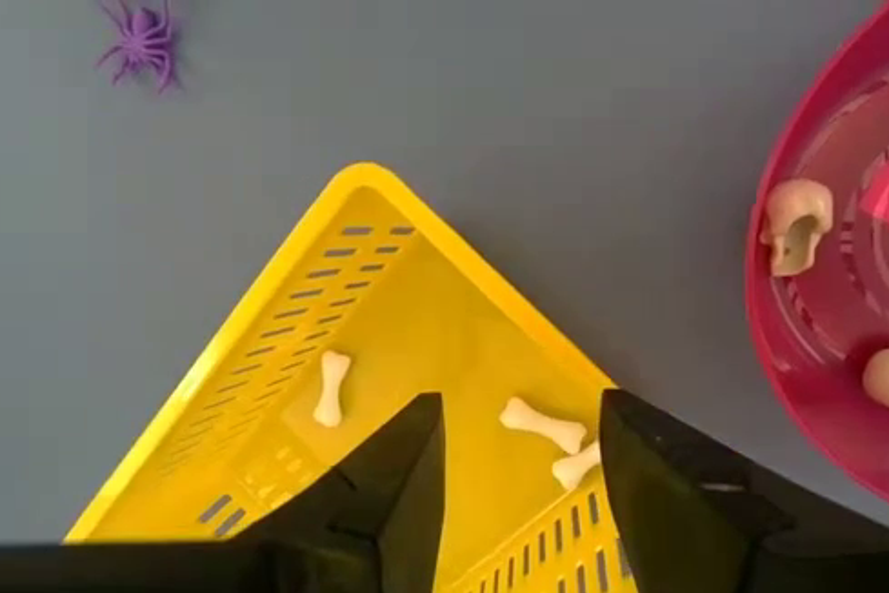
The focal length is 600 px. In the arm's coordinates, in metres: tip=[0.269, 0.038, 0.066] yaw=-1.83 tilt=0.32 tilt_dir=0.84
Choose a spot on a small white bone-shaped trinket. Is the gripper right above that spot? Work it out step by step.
Small white bone-shaped trinket: at (571, 466)
Where the gripper would land: (571, 341)
Error right in the picture: about 0.003 m
Error up in the picture: about -0.038 m
Picture right, in the arm's axes = (cos(yaw), sin(yaw)) = (cos(-1.83), sin(-1.83)) = (-0.256, -0.967)
Picture up, in the arm's axes = (-sin(yaw), cos(yaw)) = (0.967, -0.256)
Move = error right * picture right + error up * picture up = 0.003 * (-0.256, -0.967) + (-0.038) * (0.967, -0.256) = (-0.038, 0.007) m
New position = tip + move = (0.269, 0.038) + (-0.038, 0.007) = (0.231, 0.045) m
Length of the move = sqrt((-0.038)^2 + 0.007^2) = 0.039 m
Lined up (within 0.02 m)? 0.039 >= 0.02, so no
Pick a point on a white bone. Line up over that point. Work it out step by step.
White bone: at (520, 417)
Where the gripper would land: (571, 341)
Error right in the picture: about -0.013 m
Error up in the picture: about -0.023 m
Picture right, in the arm's axes = (cos(yaw), sin(yaw)) = (cos(-1.83), sin(-1.83)) = (-0.256, -0.967)
Picture up, in the arm's axes = (-sin(yaw), cos(yaw)) = (0.967, -0.256)
Move = error right * picture right + error up * picture up = -0.013 * (-0.256, -0.967) + (-0.023) * (0.967, -0.256) = (-0.019, 0.018) m
New position = tip + move = (0.269, 0.038) + (-0.019, 0.018) = (0.250, 0.056) m
Length of the move = sqrt((-0.019)^2 + 0.018^2) = 0.026 m
Lined up already (within 0.02 m)? 0.026 >= 0.02, so no
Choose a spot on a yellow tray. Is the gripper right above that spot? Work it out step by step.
Yellow tray: at (375, 290)
Where the gripper would land: (571, 341)
Error right in the picture: about -0.059 m
Error up in the picture: about 0.012 m
Picture right, in the arm's axes = (cos(yaw), sin(yaw)) = (cos(-1.83), sin(-1.83)) = (-0.256, -0.967)
Picture up, in the arm's axes = (-sin(yaw), cos(yaw)) = (0.967, -0.256)
Move = error right * picture right + error up * picture up = -0.059 * (-0.256, -0.967) + 0.012 * (0.967, -0.256) = (0.027, 0.054) m
New position = tip + move = (0.269, 0.038) + (0.027, 0.054) = (0.296, 0.092) m
Length of the move = sqrt(0.027^2 + 0.054^2) = 0.060 m
Lined up (within 0.02 m)? 0.060 >= 0.02, so no
